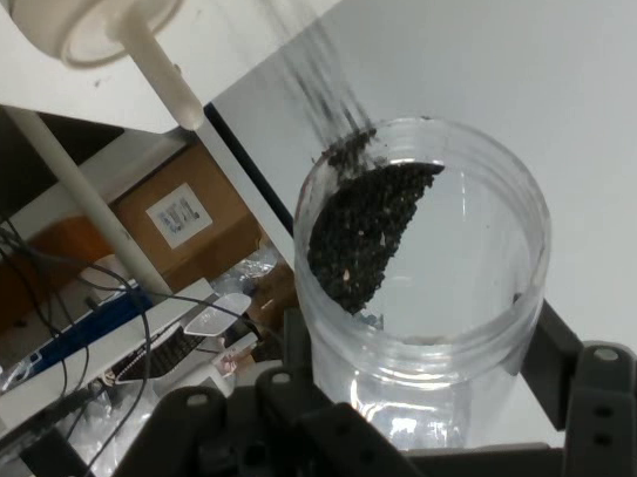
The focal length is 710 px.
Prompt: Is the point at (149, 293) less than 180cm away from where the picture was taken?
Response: yes

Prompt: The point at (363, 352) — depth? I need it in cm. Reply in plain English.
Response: The camera sees the point at (363, 352) at a depth of 16cm.

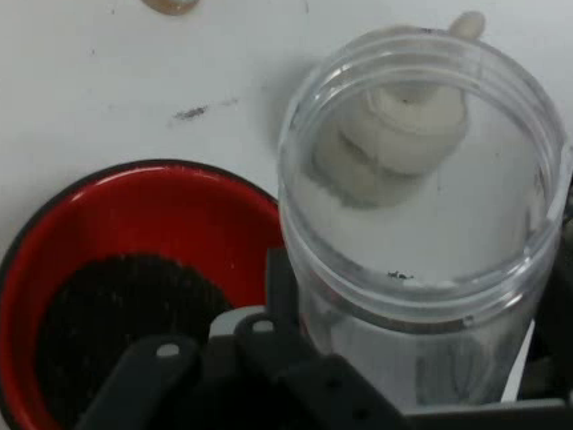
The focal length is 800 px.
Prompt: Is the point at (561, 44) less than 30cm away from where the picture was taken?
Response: no

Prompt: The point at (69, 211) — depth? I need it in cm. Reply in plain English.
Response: The camera sees the point at (69, 211) at a depth of 35cm.

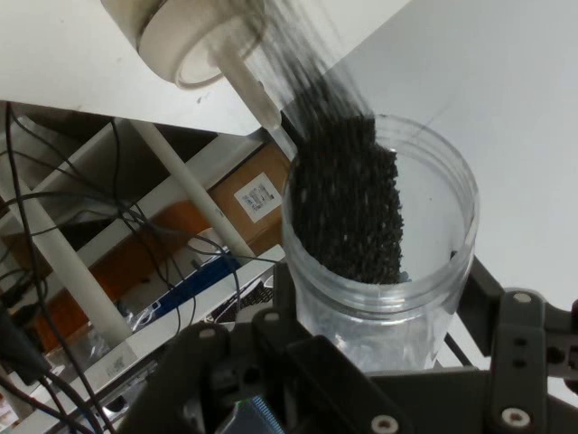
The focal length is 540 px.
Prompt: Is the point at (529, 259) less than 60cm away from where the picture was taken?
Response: no

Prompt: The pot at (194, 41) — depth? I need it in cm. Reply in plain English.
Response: The camera sees the pot at (194, 41) at a depth of 30cm.

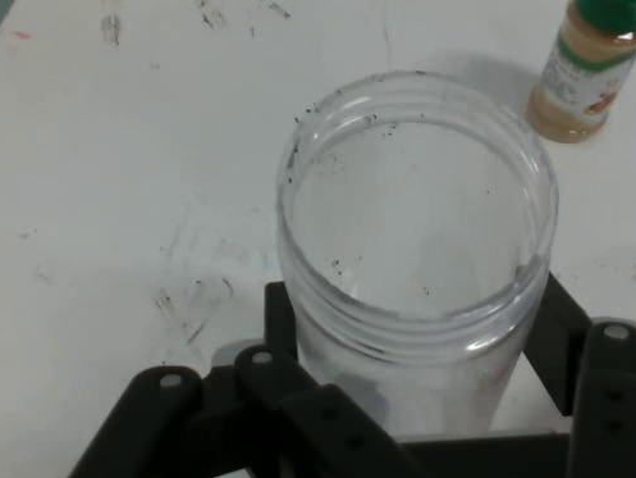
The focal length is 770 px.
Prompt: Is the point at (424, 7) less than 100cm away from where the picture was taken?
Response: yes

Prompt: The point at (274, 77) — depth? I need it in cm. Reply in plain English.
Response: The camera sees the point at (274, 77) at a depth of 40cm.

